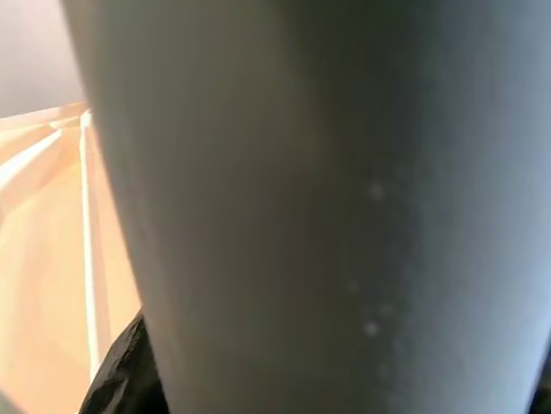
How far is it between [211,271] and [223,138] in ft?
0.052

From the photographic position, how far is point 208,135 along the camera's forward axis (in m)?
0.047

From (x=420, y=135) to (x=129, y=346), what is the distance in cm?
5.1

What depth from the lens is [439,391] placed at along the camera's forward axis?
0.056m

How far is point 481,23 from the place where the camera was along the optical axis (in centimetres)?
4.1

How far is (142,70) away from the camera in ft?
0.162

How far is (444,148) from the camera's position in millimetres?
44

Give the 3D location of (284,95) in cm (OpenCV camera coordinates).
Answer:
(0.1, -1.1, 4.3)

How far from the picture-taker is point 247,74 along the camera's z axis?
44 millimetres

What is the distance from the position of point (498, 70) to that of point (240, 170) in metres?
0.027

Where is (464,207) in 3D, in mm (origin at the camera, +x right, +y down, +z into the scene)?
(19, 0, 47)

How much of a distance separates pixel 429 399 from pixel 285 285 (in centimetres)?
2.4

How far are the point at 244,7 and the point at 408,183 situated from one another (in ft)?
0.075

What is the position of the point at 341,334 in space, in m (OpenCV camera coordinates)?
(0.007, 0.014, 0.051)

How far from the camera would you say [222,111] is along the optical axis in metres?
0.046

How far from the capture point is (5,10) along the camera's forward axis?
0.431 meters

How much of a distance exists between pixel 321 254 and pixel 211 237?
1.3 cm

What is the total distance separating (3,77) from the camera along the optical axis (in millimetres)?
451
